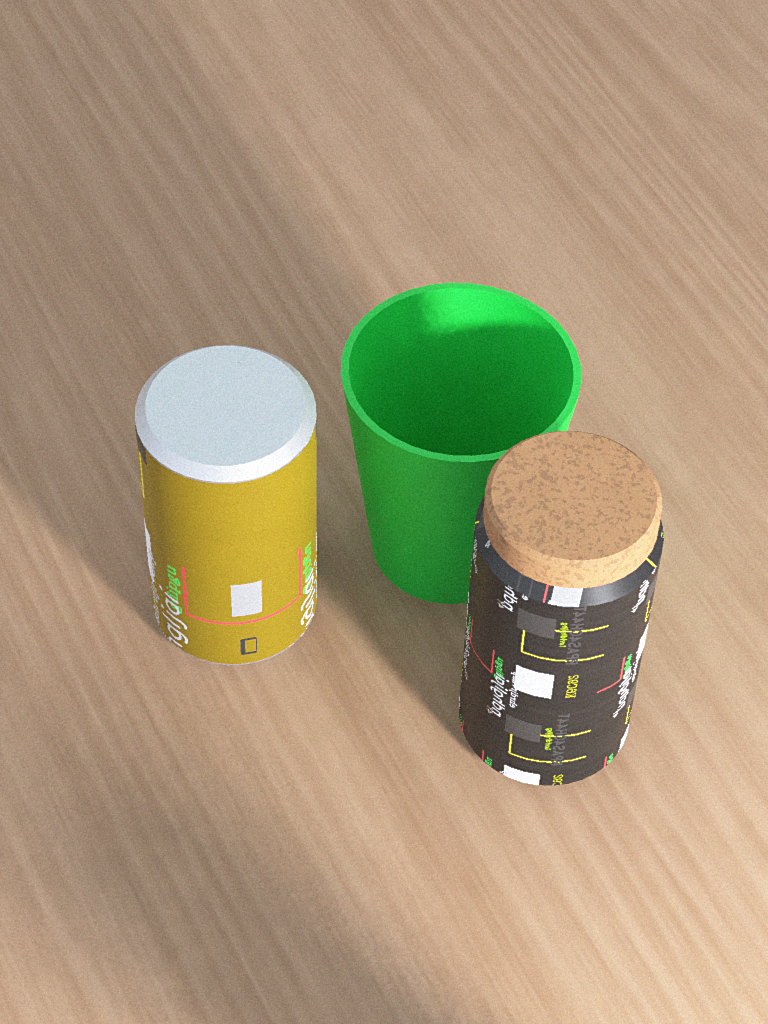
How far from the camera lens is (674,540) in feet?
3.12

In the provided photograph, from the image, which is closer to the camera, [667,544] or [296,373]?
[296,373]

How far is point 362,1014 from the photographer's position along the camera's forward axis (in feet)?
2.67

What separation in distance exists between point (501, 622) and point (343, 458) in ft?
0.63

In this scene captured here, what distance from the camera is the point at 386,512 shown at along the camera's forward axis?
0.89m

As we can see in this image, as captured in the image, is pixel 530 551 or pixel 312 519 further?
pixel 312 519

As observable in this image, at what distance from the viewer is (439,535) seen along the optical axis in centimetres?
88.3

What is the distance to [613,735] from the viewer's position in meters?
0.86

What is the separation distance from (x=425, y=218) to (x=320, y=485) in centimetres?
16.8

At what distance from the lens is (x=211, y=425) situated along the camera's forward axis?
0.82 meters

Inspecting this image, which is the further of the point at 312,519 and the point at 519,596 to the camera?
the point at 312,519

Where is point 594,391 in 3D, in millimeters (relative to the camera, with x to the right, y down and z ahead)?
(92, -53, 1002)

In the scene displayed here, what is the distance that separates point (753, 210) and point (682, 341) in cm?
9.3

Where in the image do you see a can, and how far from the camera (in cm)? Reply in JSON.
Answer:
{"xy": [229, 502], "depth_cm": 82.2}

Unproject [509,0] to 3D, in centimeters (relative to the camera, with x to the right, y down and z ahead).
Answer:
(6.4, -26.0, 116.6)

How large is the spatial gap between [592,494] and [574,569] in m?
0.03

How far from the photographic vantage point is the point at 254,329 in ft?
3.35

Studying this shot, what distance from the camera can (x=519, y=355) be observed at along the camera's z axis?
90.3cm
